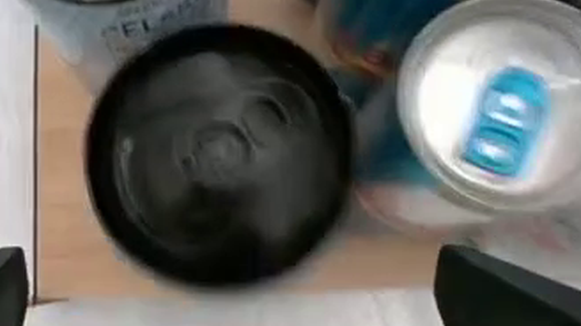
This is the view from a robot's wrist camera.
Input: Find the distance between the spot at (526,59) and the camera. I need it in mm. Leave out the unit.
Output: 148
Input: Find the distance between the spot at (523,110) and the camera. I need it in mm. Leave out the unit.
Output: 145
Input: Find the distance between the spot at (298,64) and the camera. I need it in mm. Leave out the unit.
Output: 120
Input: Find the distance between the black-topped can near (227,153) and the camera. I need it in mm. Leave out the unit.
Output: 116
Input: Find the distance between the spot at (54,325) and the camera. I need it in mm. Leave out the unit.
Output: 289
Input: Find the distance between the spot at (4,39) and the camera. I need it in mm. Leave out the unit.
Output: 316
